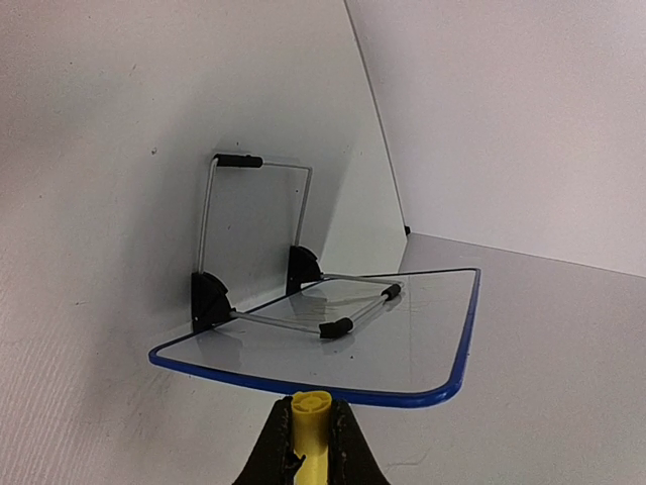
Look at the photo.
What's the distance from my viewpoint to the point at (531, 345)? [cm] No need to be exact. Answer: 74 centimeters.
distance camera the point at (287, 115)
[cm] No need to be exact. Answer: 36 centimeters.
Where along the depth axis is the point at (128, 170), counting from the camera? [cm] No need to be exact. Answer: 21 centimeters.
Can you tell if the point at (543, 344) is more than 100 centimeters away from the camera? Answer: No.
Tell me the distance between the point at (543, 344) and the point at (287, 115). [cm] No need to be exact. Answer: 84 centimeters.
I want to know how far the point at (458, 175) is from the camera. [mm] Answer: 734 millimeters.
